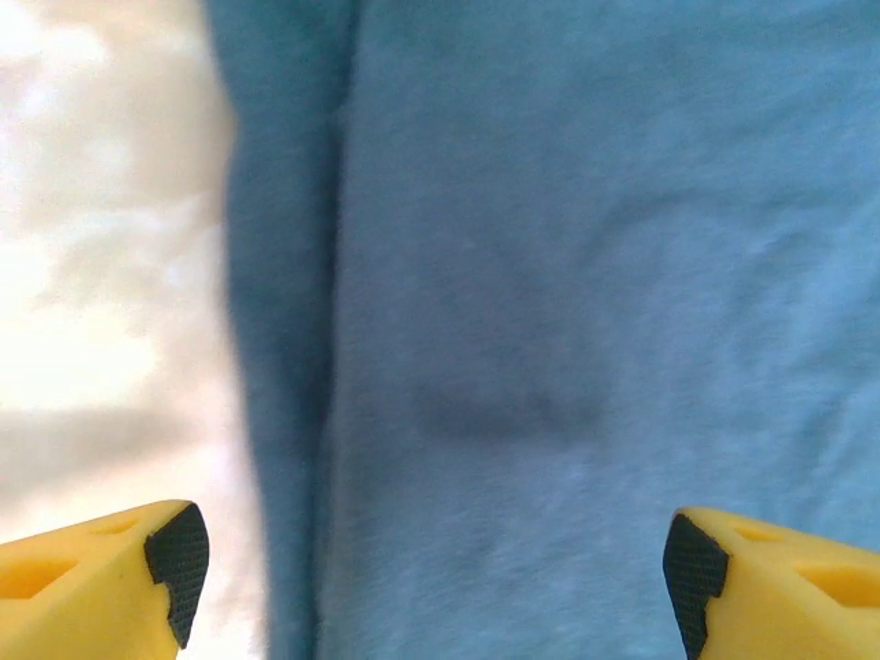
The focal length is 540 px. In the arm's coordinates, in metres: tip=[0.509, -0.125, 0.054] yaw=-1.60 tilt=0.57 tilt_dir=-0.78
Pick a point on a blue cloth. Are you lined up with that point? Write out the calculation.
Blue cloth: at (554, 244)
Spot straight below the gripper: (378, 477)
Error right in the image ~ 0.041 m
Error up in the image ~ 0.054 m
Image right, in the arm's axes = (cos(yaw), sin(yaw)) = (cos(-1.60), sin(-1.60)) = (-0.029, -1.000)
Image up, in the arm's axes = (-sin(yaw), cos(yaw)) = (1.000, -0.029)
Move = error right * image right + error up * image up = 0.041 * (-0.029, -1.000) + 0.054 * (1.000, -0.029) = (0.053, -0.043) m
Goal = tip + move = (0.509, -0.125) + (0.053, -0.043) = (0.562, -0.168) m
Length of the move = sqrt(0.053**2 + (-0.043)**2) = 0.068 m
Lined up (within 0.02 m)? 0.068 >= 0.02, so no
